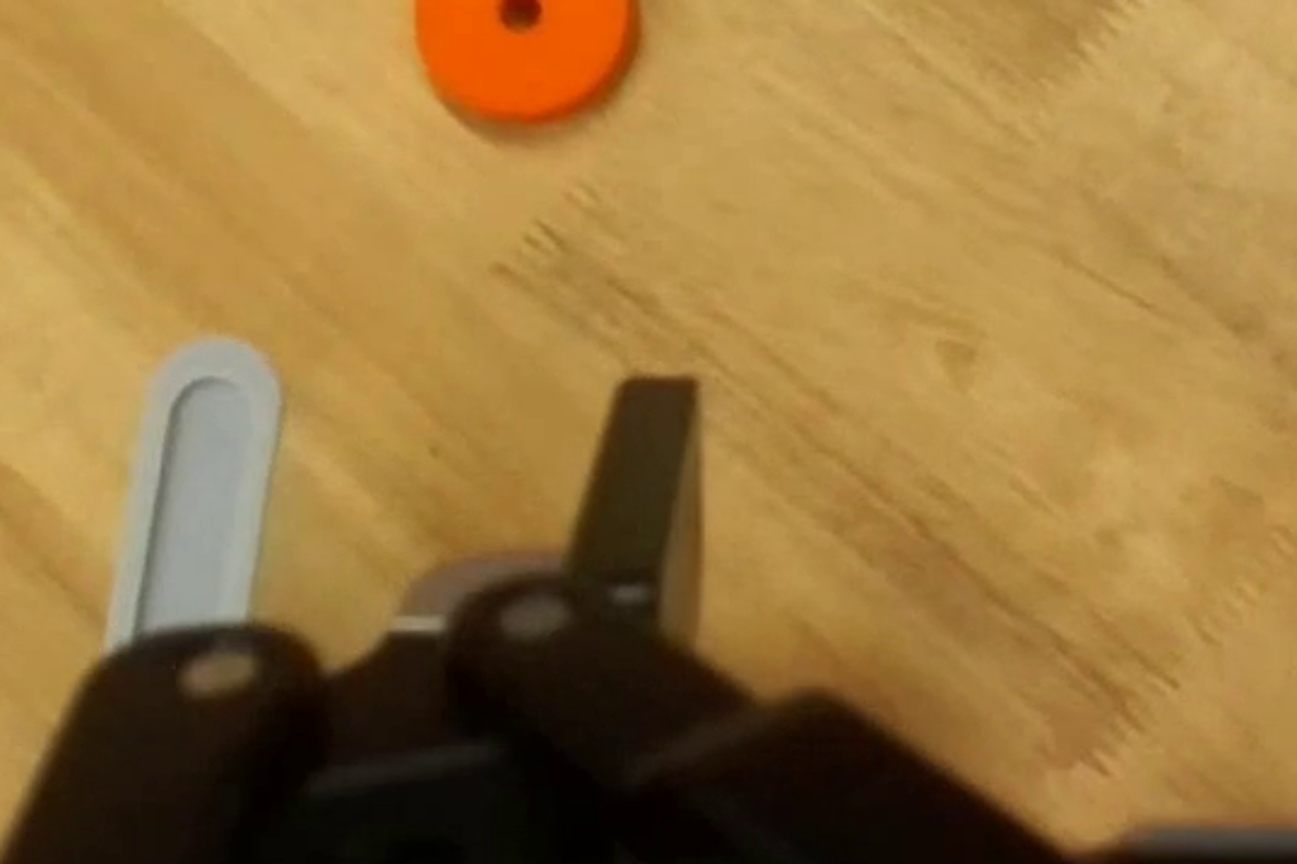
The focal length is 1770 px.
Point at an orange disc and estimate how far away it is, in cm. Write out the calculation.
Location: (525, 1)
Opposite edges: (415, 12), (634, 12)
Size in the image = 634 − 415 = 219 px
Real size ≈ 3.7 cm
Depth = focal length × real size / size in the image = 1770 × 3.7 / 219 = 29.9 cm
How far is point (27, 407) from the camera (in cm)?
30.0
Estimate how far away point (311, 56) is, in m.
0.303
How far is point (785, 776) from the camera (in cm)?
9.2
